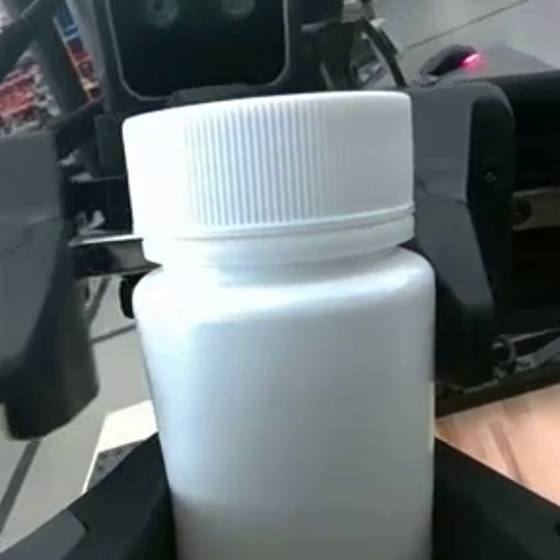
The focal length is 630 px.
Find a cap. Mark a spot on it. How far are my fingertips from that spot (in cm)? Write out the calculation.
Where the fingertips would meet: at (297, 462), depth ~ 11.0 cm
Cap: at (286, 166), depth ~ 6.6 cm
Ahead = object depth - fingertip depth = 6.6 - 11.0 = -4.4 cm
Right of the fingertips ~ -0.5 cm
Down from the fingertips ~ -3.8 cm
Distance = sqrt(ahead**2 + right**2 + down**2) = sqrt((-4.4)**2 + (-0.5)**2 + (-3.8)**2) = 5.8 cm
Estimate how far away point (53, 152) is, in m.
0.129
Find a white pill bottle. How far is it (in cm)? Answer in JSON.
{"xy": [282, 302], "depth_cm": 6.7}
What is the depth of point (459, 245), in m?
0.090
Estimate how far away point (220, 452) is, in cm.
7.5
